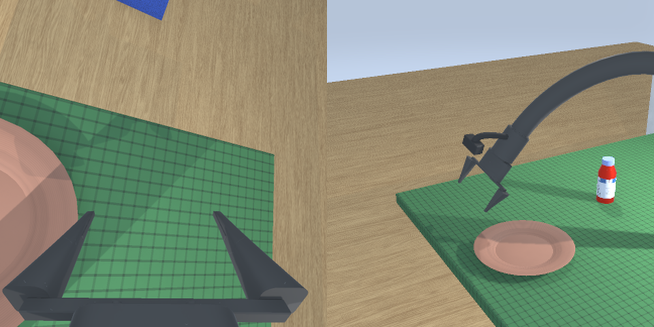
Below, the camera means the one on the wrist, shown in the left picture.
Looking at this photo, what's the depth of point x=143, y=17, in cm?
109.2 cm

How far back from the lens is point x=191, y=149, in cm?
23.7 cm

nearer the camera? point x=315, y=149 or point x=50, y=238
Point x=50, y=238

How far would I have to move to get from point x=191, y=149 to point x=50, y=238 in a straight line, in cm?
19.8 cm

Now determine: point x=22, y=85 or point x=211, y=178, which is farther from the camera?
Point x=22, y=85

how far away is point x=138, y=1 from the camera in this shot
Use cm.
103.1 cm

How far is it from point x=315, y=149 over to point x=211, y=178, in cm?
186.8 cm

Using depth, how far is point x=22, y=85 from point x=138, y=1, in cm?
89.2 cm

